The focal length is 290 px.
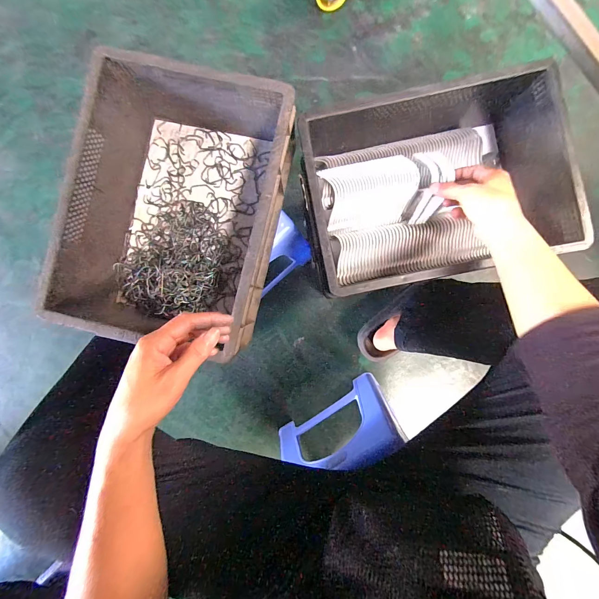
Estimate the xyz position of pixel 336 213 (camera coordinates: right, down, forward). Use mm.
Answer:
(56, -129, 444)

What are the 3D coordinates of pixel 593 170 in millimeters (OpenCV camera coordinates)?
(659, -288, 656)

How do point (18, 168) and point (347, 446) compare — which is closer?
point (347, 446)

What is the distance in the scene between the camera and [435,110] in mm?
498

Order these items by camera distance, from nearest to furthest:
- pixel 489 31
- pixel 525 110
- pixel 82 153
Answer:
pixel 82 153
pixel 525 110
pixel 489 31

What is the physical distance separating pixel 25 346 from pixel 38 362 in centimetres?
5.4

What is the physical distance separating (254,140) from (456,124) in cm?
33.8

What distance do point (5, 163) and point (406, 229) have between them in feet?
3.076

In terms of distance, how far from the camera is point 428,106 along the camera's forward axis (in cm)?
50.0

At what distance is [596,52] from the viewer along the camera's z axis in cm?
49.6

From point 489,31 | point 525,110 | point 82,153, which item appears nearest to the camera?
point 82,153

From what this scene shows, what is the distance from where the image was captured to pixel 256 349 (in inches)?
27.94

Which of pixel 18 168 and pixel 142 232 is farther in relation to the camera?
pixel 18 168

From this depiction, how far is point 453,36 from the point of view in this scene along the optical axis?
27.09 inches

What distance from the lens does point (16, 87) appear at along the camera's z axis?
70.2 cm

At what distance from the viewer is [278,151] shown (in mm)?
342

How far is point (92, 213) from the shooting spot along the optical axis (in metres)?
0.383

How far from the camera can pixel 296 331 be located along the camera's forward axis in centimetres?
70.9

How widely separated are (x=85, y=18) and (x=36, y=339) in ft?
2.504

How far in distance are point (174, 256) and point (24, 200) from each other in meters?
0.623

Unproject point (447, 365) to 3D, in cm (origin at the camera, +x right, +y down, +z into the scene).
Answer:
(35.4, 15.7, 70.2)

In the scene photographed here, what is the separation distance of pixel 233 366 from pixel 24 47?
882 millimetres
